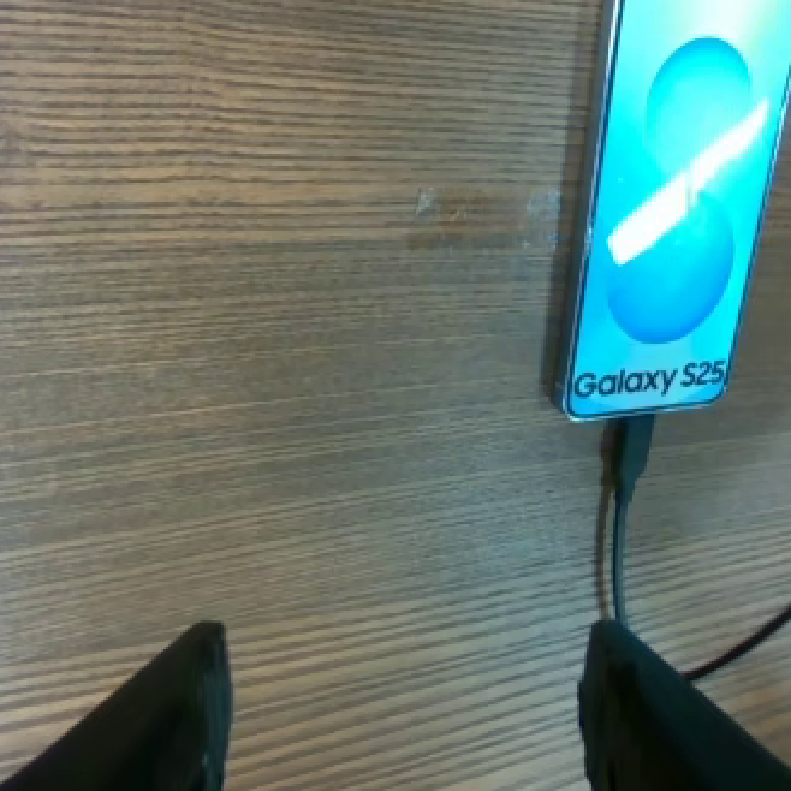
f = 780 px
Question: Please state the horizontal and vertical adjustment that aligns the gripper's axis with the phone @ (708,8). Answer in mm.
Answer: right: 85 millimetres, up: 72 millimetres

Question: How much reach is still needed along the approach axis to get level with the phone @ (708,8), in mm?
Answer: 177 millimetres

